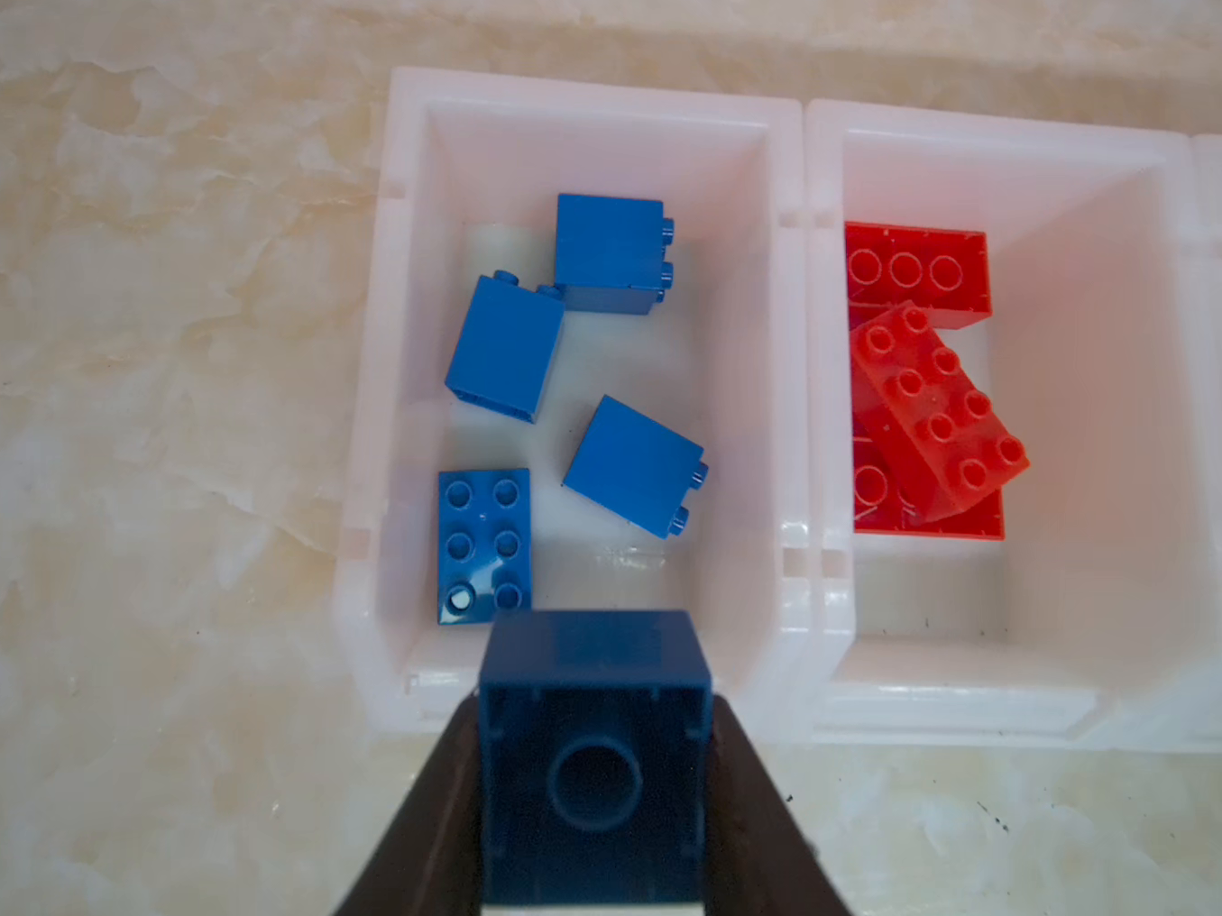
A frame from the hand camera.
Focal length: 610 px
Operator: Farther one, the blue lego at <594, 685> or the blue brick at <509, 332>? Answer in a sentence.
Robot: Between the blue lego at <594, 685> and the blue brick at <509, 332>, the more distant from the lens is the blue brick.
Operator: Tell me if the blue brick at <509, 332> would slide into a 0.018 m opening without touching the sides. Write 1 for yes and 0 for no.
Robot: 0
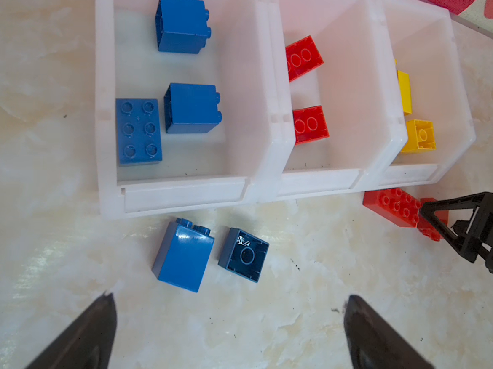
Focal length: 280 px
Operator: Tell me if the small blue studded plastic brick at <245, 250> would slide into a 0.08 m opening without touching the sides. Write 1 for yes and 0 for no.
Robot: 1
